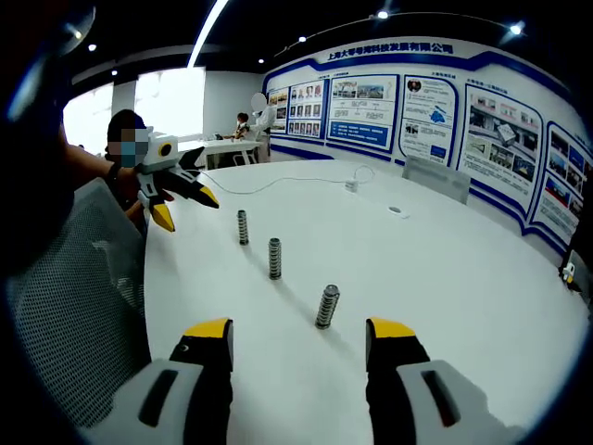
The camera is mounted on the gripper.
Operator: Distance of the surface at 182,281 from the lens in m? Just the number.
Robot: 0.23
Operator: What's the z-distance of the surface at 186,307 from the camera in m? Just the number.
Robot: 0.19
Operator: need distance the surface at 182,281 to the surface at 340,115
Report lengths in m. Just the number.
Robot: 3.03
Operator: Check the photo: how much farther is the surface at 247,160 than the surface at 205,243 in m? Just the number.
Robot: 1.94
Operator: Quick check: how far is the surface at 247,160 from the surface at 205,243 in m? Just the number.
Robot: 2.18
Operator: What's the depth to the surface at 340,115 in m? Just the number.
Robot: 2.55
